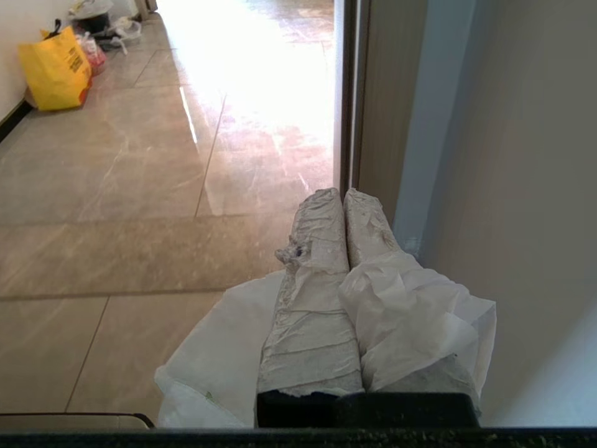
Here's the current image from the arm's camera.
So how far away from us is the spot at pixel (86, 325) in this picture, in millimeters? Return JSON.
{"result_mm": 874}
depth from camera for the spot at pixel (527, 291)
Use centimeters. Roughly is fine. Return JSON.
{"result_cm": 44}
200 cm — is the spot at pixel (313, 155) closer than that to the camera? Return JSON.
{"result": true}
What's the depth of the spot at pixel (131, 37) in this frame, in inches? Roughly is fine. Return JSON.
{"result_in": 80}
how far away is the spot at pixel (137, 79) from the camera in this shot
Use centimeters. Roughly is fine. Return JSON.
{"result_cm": 176}
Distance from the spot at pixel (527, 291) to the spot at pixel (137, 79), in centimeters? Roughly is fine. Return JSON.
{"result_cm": 177}
